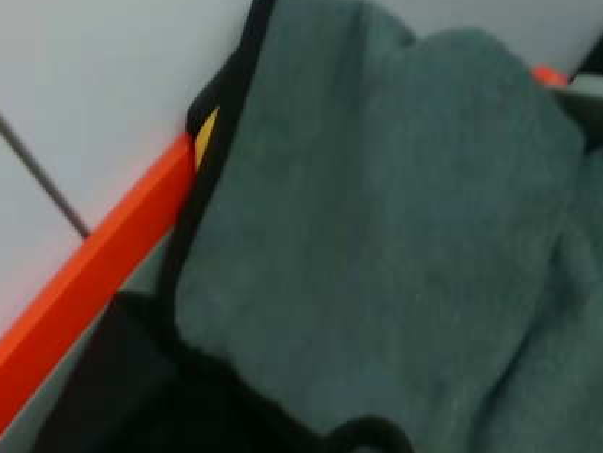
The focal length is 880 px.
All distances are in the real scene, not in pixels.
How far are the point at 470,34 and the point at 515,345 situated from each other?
0.11 m

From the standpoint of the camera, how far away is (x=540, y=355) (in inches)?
10.42

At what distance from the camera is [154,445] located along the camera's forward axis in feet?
1.11

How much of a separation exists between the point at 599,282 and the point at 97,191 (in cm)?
18.1

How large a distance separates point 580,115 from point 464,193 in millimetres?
62

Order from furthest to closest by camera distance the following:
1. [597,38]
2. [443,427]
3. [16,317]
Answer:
[597,38], [16,317], [443,427]

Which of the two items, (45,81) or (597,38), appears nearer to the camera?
(45,81)

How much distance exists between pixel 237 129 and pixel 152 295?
76 millimetres

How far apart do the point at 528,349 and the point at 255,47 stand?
0.16m

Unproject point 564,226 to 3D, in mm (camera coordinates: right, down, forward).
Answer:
(81, 0, 278)

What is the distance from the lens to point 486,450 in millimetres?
256

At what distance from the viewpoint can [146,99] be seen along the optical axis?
1.112ft

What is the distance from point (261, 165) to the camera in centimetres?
34.4

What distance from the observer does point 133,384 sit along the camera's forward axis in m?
0.31

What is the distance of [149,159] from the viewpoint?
349mm

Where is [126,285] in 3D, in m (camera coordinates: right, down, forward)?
(-0.070, 0.024, 0.351)

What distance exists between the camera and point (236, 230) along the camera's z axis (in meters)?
0.34

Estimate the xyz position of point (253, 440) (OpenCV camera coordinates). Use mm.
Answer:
(-18, 80, 326)

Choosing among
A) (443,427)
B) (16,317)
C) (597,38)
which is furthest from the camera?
(597,38)

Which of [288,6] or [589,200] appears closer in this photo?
[589,200]

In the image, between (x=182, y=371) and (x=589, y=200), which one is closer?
(x=589, y=200)

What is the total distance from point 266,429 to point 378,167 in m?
0.10

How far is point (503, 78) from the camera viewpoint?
0.951 ft
